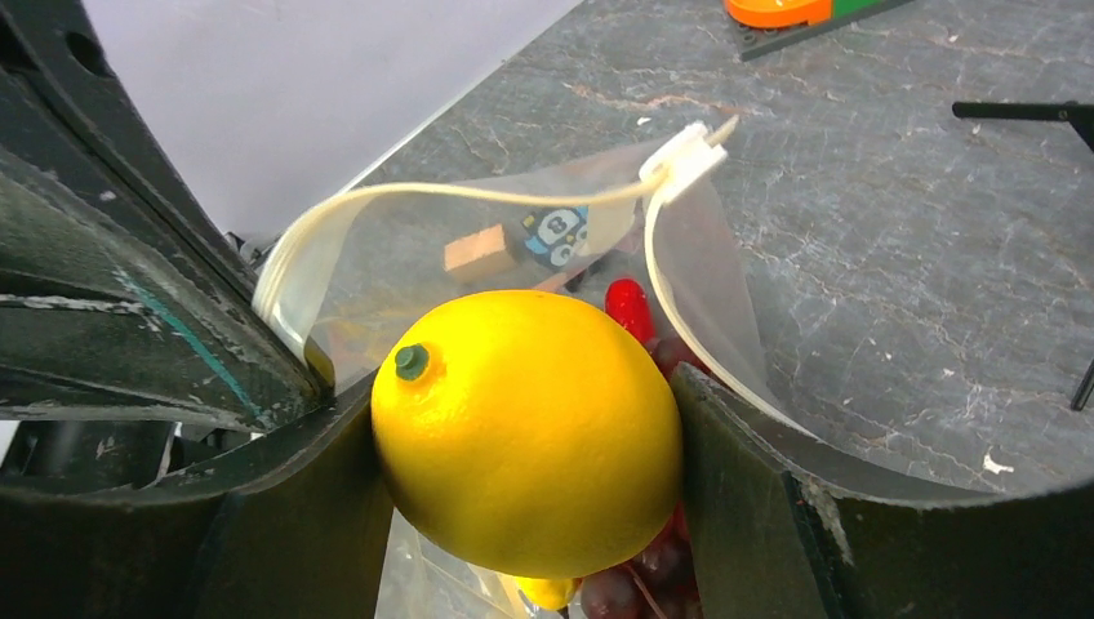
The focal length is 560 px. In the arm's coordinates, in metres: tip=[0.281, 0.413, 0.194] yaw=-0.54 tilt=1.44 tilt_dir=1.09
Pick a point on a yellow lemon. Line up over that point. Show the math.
Yellow lemon: pixel (525, 418)
Spot straight below the gripper: (538, 373)
Error right in the image ≈ 0.015 m, ignoring height (the point only appears left of the landing spot because of the viewpoint)
Error up in the image ≈ -0.028 m
Image right, in the arm's axes = (cos(yaw), sin(yaw)) = (cos(-0.54), sin(-0.54)) = (0.858, -0.514)
Image up, in the arm's axes = (-sin(yaw), cos(yaw)) = (0.514, 0.858)
Move = error right × image right + error up × image up = 0.015 × (0.858, -0.514) + (-0.028) × (0.514, 0.858) = (-0.002, -0.032) m
Goal = tip + move = (0.281, 0.413) + (-0.002, -0.032) = (0.279, 0.381) m
Distance to move = √((-0.002)² + (-0.032)²) = 0.032 m
Already lined up (within 0.02 m)? 0.032 ≥ 0.02, so no
